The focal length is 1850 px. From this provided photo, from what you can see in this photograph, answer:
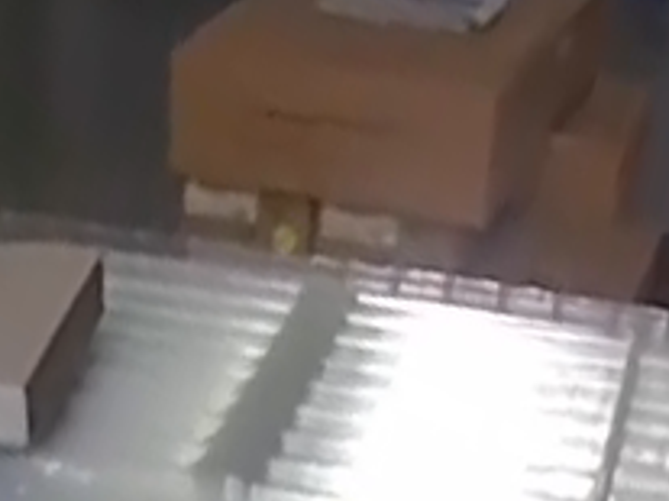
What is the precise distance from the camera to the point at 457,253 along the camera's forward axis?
2.266 meters

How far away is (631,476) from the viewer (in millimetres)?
583

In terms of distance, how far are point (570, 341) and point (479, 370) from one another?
0.114ft

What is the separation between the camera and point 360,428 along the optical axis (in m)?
0.591

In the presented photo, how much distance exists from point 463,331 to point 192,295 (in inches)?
3.85

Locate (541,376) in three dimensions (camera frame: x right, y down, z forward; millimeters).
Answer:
(68, 42, 625)

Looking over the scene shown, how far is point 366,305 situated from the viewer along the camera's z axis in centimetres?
65.6

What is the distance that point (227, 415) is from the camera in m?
0.575

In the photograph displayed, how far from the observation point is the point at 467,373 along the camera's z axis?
638 millimetres

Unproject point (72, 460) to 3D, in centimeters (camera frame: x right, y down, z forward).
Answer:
(-8.0, 6.5, 56.3)

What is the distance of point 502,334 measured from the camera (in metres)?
0.656

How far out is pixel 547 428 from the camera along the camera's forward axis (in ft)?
1.955

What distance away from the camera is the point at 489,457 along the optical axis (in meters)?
0.582

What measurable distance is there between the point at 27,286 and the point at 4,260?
0.022 metres

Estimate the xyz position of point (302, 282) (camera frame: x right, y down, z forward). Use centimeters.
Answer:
(-1.2, 1.2, 66.2)

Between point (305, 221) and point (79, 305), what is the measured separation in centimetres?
131.3
